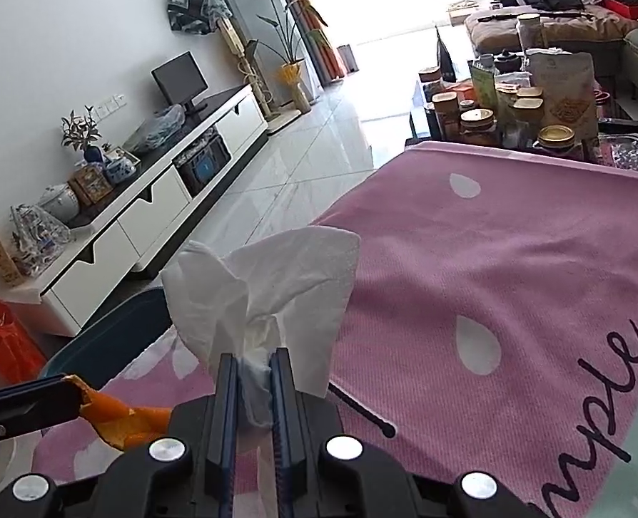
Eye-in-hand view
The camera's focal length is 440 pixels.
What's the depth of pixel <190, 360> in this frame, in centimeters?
Depth: 27.2 centimeters.

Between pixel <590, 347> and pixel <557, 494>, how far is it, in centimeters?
About 7.9 centimeters, straight-line.

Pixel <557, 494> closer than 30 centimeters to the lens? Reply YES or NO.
YES.

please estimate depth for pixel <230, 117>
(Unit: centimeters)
That's 255.3 centimeters.

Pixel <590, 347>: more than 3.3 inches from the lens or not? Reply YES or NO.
YES.

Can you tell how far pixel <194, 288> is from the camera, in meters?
Close to 0.141 meters.

